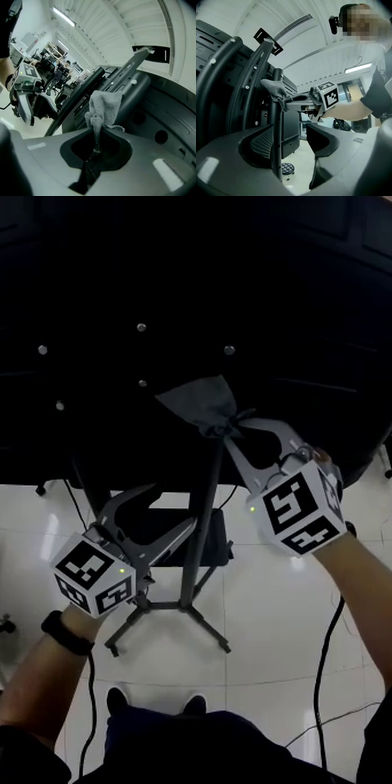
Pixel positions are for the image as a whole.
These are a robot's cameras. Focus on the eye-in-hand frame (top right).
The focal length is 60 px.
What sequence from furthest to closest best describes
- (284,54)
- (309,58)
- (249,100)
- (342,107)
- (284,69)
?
1. (284,69)
2. (309,58)
3. (284,54)
4. (342,107)
5. (249,100)

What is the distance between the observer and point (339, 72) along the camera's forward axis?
7.201ft

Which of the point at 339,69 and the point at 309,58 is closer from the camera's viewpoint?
the point at 309,58

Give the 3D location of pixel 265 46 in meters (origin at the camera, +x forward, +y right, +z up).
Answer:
(0.235, -0.158, 0.293)

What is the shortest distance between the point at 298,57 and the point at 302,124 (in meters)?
3.30

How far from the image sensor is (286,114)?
437 millimetres

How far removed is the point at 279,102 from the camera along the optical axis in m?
0.19

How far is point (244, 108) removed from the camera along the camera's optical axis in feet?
0.44

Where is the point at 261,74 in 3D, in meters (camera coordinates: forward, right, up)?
(0.205, -0.133, 0.095)

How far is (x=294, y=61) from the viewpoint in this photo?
1.36 m

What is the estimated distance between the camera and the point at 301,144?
7.362ft

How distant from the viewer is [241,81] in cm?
13.4

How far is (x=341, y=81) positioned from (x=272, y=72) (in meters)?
3.31

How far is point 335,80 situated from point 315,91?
3086 millimetres

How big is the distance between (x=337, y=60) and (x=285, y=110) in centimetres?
249.7

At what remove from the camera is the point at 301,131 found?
3200mm

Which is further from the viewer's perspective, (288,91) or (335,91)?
(288,91)
